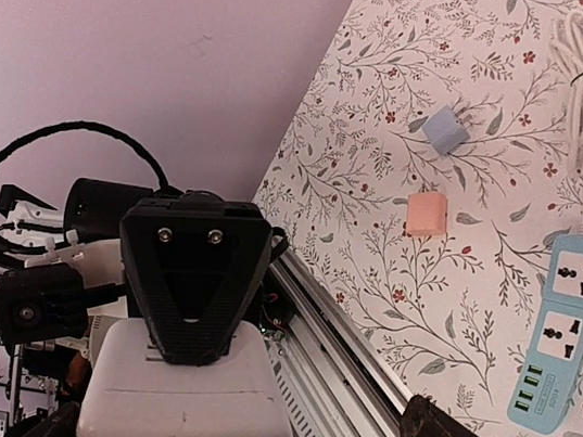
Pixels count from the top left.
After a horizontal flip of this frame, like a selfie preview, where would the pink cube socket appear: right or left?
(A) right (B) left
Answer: (B) left
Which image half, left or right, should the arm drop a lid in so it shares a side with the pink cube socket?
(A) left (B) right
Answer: (B) right
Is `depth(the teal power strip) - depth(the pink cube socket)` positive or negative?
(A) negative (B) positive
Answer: (A) negative
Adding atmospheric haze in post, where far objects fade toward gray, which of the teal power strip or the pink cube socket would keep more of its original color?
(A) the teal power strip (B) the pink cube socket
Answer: (A) the teal power strip
